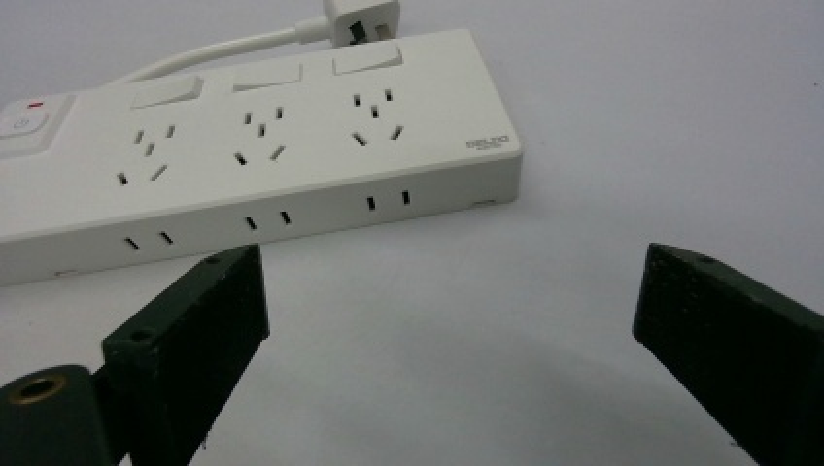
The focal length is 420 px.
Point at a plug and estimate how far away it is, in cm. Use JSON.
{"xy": [358, 22], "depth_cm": 20.8}
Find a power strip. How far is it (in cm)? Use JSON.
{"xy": [179, 166], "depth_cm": 15.5}
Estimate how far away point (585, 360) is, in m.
0.125
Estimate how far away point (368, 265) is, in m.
0.151
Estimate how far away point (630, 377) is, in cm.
12.1
